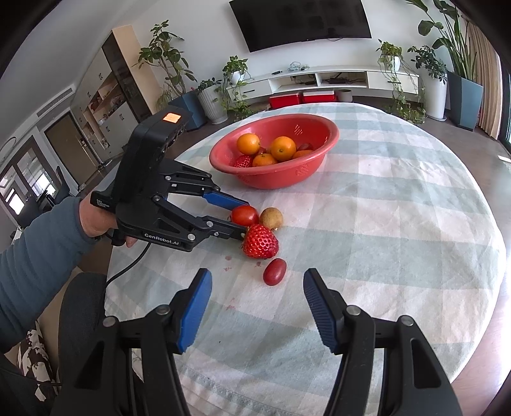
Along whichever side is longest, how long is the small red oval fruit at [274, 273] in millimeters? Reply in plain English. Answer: The maximum extent of the small red oval fruit at [274, 273] is roughly 28 millimeters.
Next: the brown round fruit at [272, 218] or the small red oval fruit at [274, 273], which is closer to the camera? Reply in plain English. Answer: Looking at the brown round fruit at [272, 218] and the small red oval fruit at [274, 273], what sits nearer the lens is the small red oval fruit.
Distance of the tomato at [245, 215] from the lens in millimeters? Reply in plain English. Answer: The camera sees the tomato at [245, 215] at a depth of 223 millimeters.
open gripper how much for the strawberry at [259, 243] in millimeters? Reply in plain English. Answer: The strawberry at [259, 243] is roughly 36 millimeters across.
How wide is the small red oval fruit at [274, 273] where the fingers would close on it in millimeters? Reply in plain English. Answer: Width-wise, the small red oval fruit at [274, 273] comes in at 18 millimeters.
